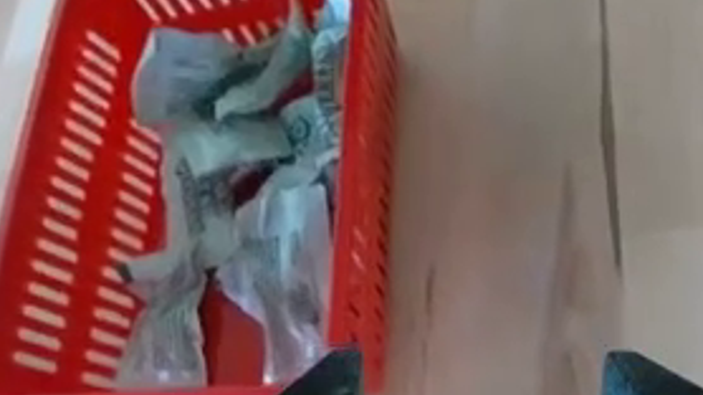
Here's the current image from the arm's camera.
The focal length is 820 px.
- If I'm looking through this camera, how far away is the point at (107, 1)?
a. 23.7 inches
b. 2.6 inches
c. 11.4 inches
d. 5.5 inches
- c
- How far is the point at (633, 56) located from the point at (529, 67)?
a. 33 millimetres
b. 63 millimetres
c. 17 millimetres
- a
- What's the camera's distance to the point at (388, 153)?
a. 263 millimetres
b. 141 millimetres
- a
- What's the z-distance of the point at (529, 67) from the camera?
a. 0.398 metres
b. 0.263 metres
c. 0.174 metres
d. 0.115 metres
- b
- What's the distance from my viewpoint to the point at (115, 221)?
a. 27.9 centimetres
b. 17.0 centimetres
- a
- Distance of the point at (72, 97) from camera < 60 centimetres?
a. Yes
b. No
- a
